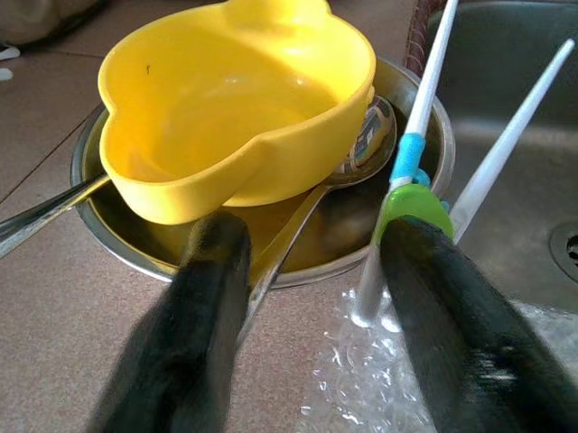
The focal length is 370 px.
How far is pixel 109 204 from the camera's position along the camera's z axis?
0.500 ft

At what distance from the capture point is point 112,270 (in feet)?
0.528

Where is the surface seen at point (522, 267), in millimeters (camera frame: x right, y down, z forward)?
(216, 50, 342)

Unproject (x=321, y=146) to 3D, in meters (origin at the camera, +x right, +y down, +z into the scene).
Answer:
(0.010, -0.025, 0.134)

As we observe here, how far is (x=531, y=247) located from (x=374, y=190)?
10.54 inches

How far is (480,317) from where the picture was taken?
6.1 cm

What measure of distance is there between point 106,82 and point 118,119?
1.5 centimetres

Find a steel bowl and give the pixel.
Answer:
(439, 144)

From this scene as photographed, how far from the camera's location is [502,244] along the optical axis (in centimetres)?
35.8

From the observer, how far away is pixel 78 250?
0.552ft

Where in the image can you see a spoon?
(361, 143)

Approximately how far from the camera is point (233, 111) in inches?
8.35

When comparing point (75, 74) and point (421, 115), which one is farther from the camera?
point (75, 74)

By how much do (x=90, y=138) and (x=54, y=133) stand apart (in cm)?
5.3

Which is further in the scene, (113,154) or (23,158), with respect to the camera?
(23,158)

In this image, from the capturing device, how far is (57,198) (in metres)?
0.154

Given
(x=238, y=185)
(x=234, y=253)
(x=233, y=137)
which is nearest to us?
(x=234, y=253)

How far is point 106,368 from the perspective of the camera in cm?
13.7

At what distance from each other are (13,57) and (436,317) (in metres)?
0.343
